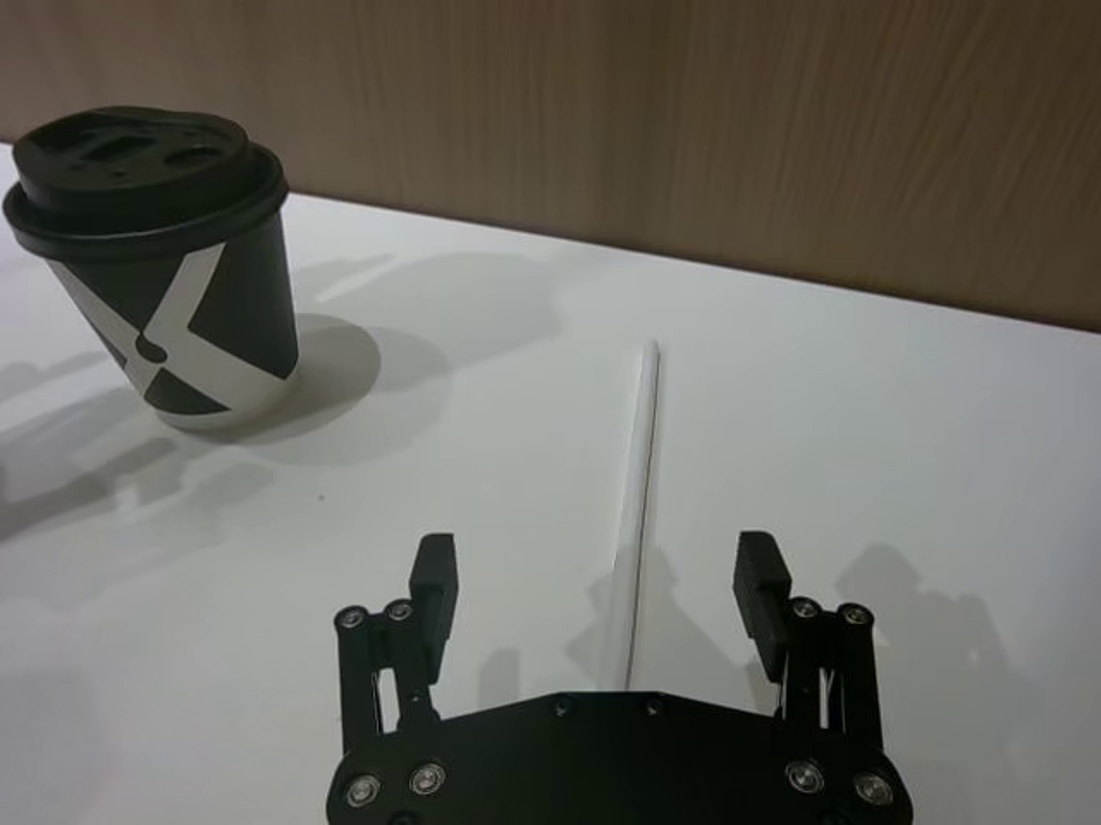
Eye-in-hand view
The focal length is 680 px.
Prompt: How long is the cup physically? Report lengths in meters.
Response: 0.12 meters

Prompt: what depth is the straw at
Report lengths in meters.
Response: 0.28 meters

